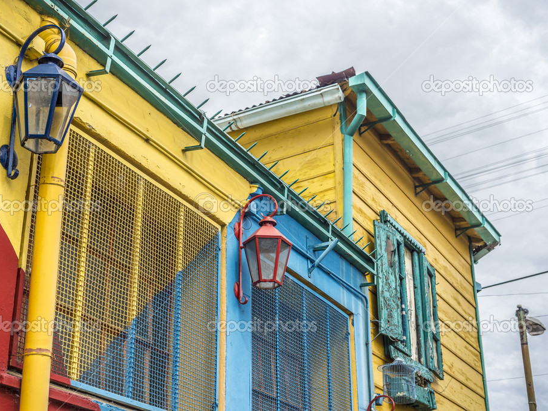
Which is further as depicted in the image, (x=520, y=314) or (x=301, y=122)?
(x=520, y=314)

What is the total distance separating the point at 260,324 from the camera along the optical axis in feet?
20.7

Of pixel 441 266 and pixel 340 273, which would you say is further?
pixel 441 266

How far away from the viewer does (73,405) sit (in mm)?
4125

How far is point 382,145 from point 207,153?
466cm

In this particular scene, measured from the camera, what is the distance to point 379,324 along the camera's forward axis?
27.8 ft

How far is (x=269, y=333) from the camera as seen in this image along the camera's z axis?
21.1 feet

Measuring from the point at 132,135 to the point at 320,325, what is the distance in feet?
10.2

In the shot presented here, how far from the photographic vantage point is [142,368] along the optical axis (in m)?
4.83

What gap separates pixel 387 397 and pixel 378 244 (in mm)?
2001

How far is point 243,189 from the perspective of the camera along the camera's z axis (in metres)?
6.61

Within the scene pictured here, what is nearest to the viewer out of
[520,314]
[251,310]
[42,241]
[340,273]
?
[42,241]

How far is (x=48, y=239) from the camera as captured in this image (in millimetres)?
4029

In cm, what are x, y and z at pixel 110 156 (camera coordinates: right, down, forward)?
(-115, -34, 494)

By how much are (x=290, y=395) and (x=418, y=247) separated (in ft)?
13.5

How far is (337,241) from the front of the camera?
7.41 metres

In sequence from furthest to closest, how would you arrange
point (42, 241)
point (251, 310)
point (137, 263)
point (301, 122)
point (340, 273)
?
point (301, 122), point (340, 273), point (251, 310), point (137, 263), point (42, 241)

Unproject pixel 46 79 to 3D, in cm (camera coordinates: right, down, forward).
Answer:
(-128, -71, 395)

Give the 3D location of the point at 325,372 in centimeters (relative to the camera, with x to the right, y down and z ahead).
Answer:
(52, 168, 712)

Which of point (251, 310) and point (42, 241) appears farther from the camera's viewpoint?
point (251, 310)

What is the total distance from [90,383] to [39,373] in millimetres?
658

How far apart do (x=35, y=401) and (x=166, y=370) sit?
57.2 inches

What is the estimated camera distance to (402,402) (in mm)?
8386
